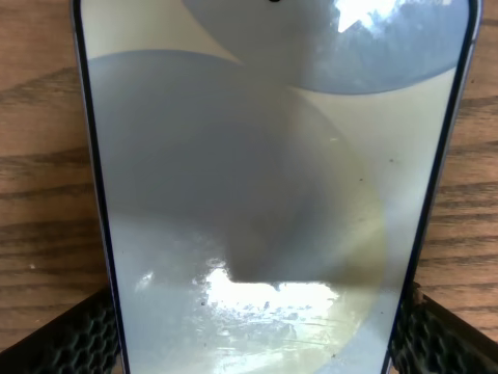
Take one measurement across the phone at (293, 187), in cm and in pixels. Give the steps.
Real size ≈ 7.4 cm
Endpoints: (95, 187), (435, 187)
Size in pixels = 435 − 95 = 340 px
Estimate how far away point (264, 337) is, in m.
0.088
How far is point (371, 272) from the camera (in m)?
0.081
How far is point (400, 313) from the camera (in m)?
0.086
